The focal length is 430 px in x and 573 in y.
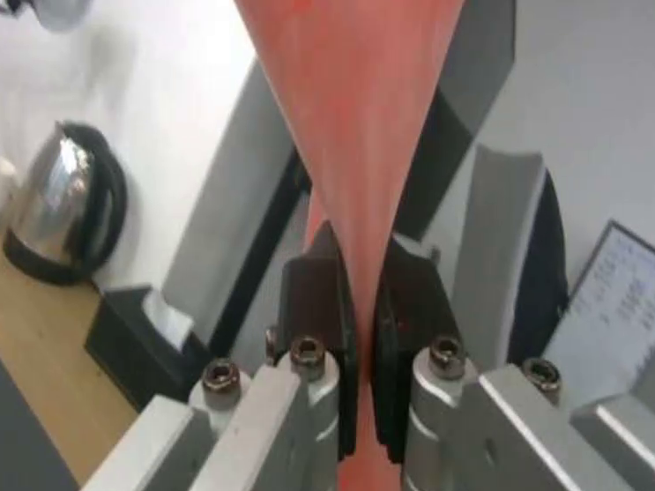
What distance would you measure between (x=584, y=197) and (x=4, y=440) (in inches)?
103.70

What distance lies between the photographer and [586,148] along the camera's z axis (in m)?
2.398

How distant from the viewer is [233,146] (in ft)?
2.727

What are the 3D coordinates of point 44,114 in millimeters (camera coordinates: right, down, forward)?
(-685, -239, 1011)

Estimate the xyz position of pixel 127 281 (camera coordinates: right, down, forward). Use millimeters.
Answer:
(-424, 57, 890)

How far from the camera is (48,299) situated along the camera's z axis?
0.796 metres

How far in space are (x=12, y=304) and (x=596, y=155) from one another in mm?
2647

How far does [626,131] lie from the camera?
232.2 cm

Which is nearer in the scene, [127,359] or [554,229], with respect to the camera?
[127,359]

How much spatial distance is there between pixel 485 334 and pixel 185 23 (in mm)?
1247

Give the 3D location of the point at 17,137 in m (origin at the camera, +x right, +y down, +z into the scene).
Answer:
(-0.783, -0.205, 1.050)

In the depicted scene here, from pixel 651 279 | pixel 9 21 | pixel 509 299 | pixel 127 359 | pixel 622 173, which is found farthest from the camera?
pixel 622 173

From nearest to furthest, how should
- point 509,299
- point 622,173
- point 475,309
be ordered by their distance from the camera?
point 509,299, point 475,309, point 622,173

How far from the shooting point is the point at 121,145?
907mm

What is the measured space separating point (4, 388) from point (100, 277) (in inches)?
13.23

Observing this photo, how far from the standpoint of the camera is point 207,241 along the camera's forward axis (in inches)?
35.12

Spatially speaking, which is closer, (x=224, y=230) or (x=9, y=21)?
(x=224, y=230)

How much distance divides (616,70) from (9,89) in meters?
2.743

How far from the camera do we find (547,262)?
1.440 meters

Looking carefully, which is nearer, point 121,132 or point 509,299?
point 121,132

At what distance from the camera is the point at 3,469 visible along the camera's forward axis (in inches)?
20.42

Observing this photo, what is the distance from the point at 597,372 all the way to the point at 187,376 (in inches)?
79.41

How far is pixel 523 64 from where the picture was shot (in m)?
2.567
